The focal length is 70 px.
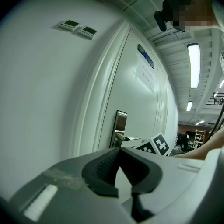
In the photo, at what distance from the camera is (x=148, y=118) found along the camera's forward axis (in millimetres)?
507

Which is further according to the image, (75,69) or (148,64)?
(148,64)

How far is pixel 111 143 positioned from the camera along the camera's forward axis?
1.003ft

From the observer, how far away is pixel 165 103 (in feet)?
2.58

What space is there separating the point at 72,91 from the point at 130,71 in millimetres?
357

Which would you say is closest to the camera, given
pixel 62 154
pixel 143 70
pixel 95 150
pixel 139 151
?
pixel 139 151

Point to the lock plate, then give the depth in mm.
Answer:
(119, 126), 327 mm

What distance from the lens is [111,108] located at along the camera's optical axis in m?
0.31

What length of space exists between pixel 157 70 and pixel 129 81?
0.62m

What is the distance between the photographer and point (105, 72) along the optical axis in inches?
10.43

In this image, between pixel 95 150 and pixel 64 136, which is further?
pixel 95 150

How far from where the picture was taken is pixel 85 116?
0.22 meters

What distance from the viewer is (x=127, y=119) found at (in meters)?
0.37

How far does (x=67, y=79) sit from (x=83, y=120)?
0.15 meters

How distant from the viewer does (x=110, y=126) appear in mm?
309

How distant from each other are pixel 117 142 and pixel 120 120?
113mm

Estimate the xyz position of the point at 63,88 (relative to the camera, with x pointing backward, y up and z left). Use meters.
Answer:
(-0.192, 0.080, 0.162)

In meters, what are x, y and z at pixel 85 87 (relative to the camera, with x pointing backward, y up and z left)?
(-0.224, 0.087, 0.096)
